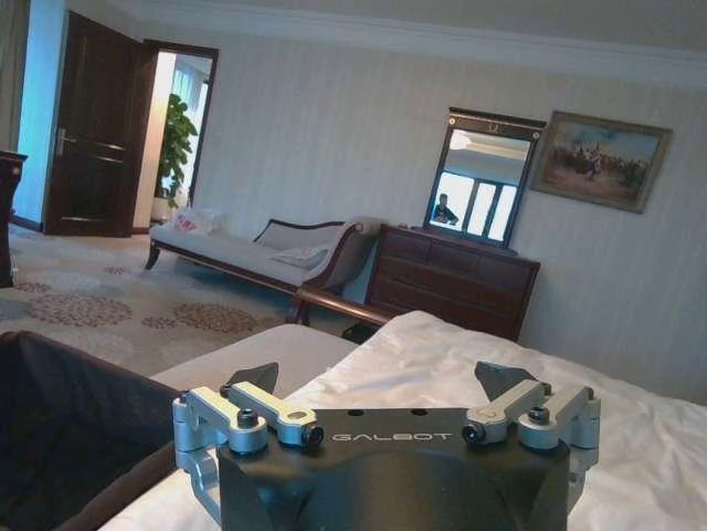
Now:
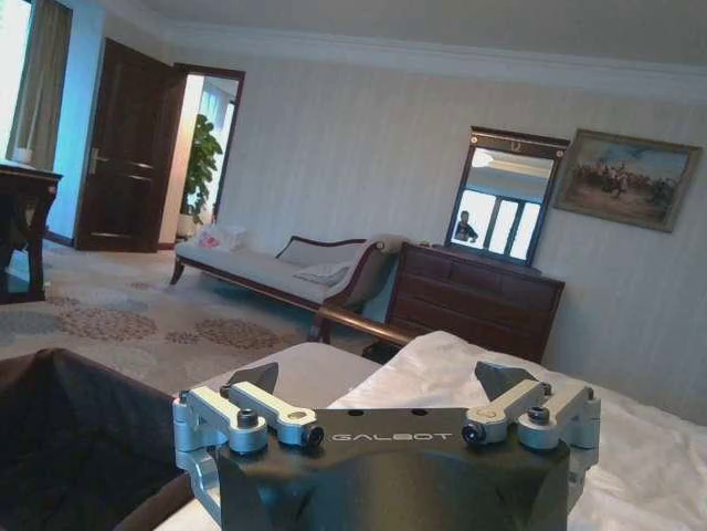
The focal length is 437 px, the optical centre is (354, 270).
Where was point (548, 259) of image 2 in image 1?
[524, 240]
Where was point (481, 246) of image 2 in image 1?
[459, 228]
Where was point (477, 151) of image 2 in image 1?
[455, 132]
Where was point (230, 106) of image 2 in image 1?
[204, 86]
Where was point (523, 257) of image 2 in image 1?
[500, 238]
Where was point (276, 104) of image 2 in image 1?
[252, 84]
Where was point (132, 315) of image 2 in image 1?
[106, 301]
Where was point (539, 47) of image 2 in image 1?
[517, 27]
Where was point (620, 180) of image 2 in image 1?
[594, 162]
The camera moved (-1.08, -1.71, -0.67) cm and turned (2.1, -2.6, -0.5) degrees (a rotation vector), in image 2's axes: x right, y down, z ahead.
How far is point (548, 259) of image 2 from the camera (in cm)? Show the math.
Same point in image 1: (524, 240)
Lens distortion: small
With the camera's turn undone = (524, 240) rotated by (-2.1, 2.6, 0.5) degrees = (547, 257)
Disparity in y = 257 - 259 = -2 px, too small to triangulate
Estimated depth ≈ 449.6 cm
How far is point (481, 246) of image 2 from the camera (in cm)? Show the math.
Same point in image 1: (459, 228)
Lens distortion: small
With the camera's turn undone = (459, 228) rotated by (-2.1, 2.6, 0.5) degrees = (480, 245)
Disparity in x = 480 - 481 = -1 px, too small to triangulate
Estimated depth ≈ 465.8 cm
